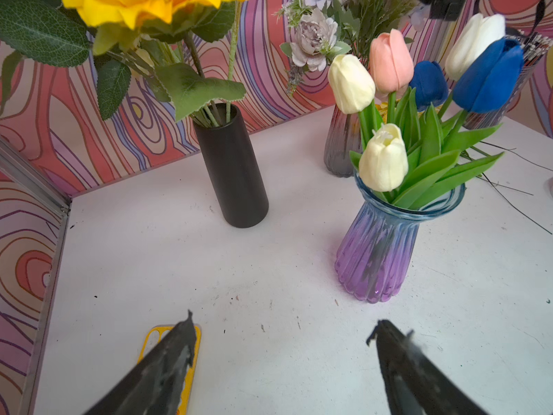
> what's the real distance the spot at pixel (249, 217) to the spot at pixel (116, 68)
11.3 inches
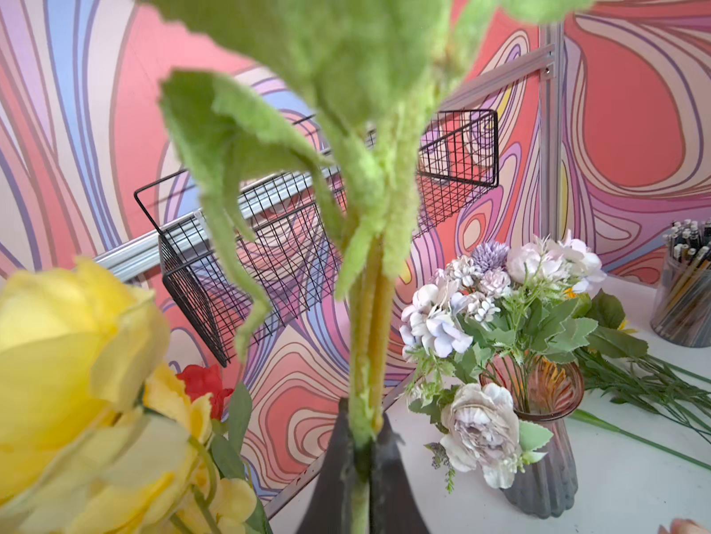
> what's the real distance the spot at pixel (26, 80) to the spot at pixel (541, 74)
31.7 inches
